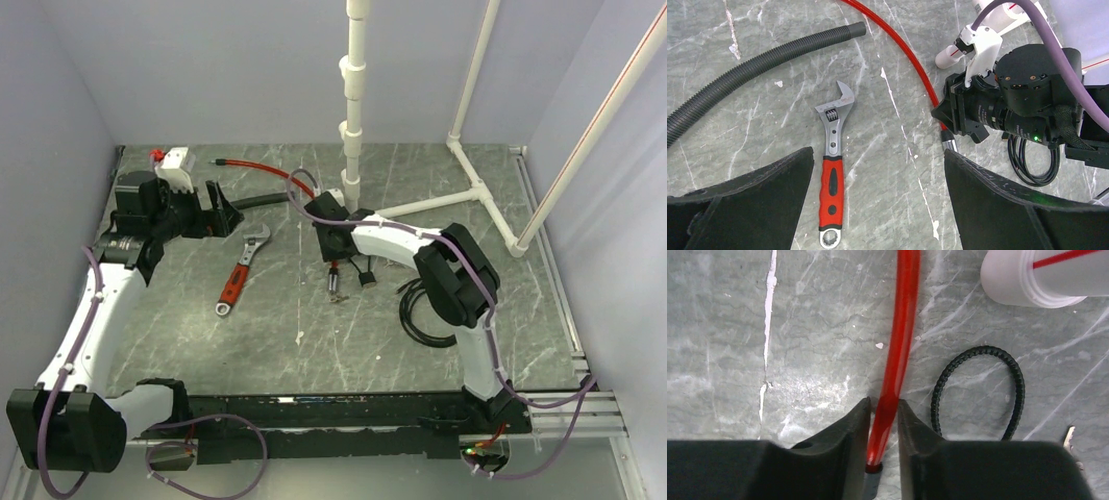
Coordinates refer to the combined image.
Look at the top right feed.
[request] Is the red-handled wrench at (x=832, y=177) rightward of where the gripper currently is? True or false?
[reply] false
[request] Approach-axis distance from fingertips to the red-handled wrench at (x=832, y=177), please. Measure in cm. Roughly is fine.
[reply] 7 cm
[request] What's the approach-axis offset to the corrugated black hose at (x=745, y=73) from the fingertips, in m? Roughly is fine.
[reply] 0.18 m
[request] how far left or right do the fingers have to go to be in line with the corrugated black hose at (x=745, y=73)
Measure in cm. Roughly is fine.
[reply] left 20 cm
